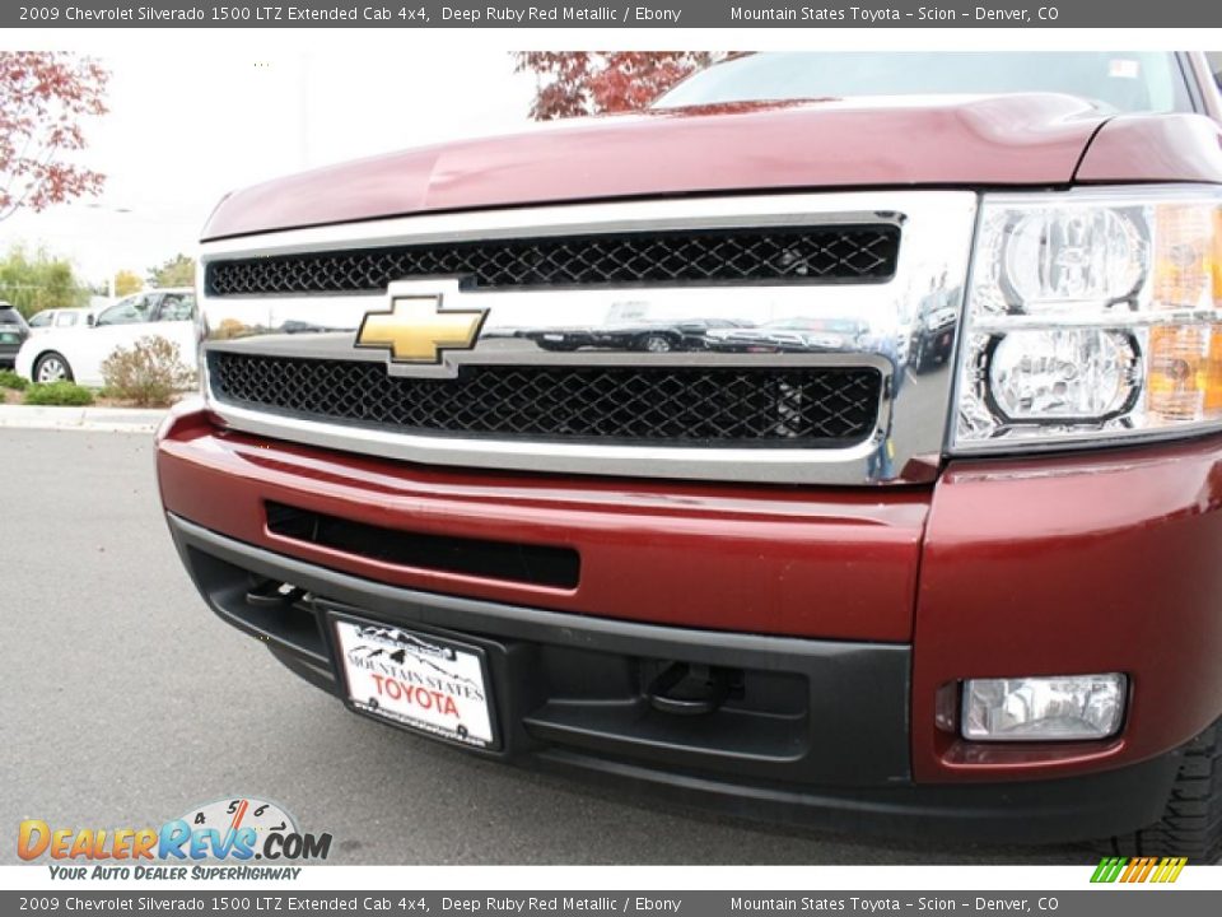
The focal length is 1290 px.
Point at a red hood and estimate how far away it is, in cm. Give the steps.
Pixel: (694, 158)
Edge pixels: (217, 209), (1101, 120)
Apparent size = sqrt((1101 - 217)^2 + (209 - 120)^2) = 888 px
Physical size ≈ 126.6 cm
Depth = focal length * physical size / apparent size = 1290 * 126.6 / 888 = 183.9 cm
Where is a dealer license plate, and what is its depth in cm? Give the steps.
Pixel: (418, 680)
Edge pixels: (336, 639), (493, 720)
Apparent size = sqrt((493 - 336)^2 + (720 - 639)^2) = 177 px
Physical size ≈ 28.5 cm
Depth = focal length * physical size / apparent size = 1290 * 28.5 / 177 = 207.7 cm
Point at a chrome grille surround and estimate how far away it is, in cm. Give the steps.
Pixel: (633, 325)
Edge pixels: (200, 331), (951, 331)
Apparent size = 951 - 200 = 751 px
Physical size ≈ 106.0 cm
Depth = focal length * physical size / apparent size = 1290 * 106.0 / 751 = 182.1 cm
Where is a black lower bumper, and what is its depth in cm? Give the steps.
Pixel: (718, 753)
Edge pixels: (191, 569), (1146, 822)
Apparent size = sqrt((1146 - 191)^2 + (822 - 569)^2) = 988 px
Physical size ≈ 141.7 cm
Depth = focal length * physical size / apparent size = 1290 * 141.7 / 988 = 185.0 cm
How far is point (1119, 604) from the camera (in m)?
1.637
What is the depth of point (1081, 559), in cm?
162.7
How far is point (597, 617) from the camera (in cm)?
184.9
